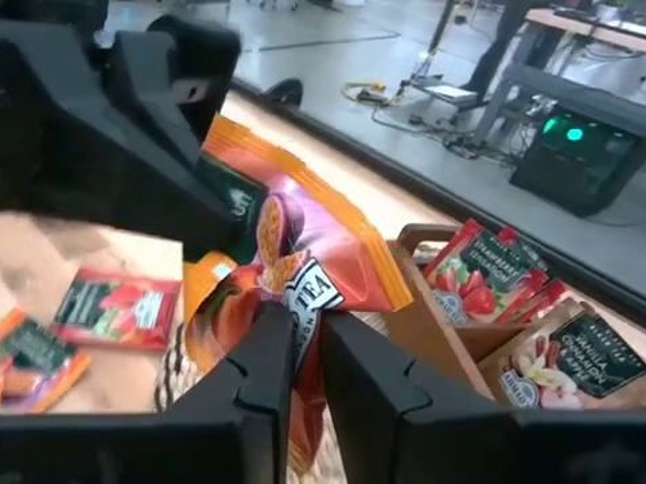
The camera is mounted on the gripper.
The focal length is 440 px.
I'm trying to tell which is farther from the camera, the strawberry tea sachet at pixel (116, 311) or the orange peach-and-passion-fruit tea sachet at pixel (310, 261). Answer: strawberry tea sachet
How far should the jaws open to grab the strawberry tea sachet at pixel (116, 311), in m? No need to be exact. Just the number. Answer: 0.07
